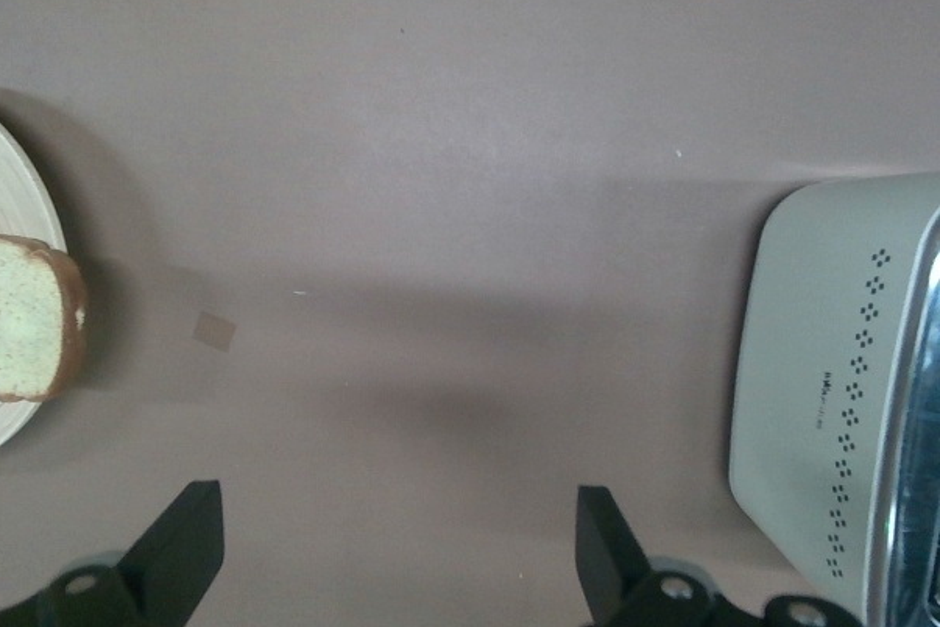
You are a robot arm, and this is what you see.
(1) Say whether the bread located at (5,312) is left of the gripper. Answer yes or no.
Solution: Yes.
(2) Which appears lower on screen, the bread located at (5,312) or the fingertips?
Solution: The fingertips.
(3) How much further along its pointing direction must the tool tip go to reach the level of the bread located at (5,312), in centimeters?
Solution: Roughly 25.7 centimeters.
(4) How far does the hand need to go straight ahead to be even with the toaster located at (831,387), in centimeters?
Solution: Roughly 14.9 centimeters.
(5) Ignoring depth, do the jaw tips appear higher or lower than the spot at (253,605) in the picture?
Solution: Higher.
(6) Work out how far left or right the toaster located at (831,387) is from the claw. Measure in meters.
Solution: Right by 0.216 meters.
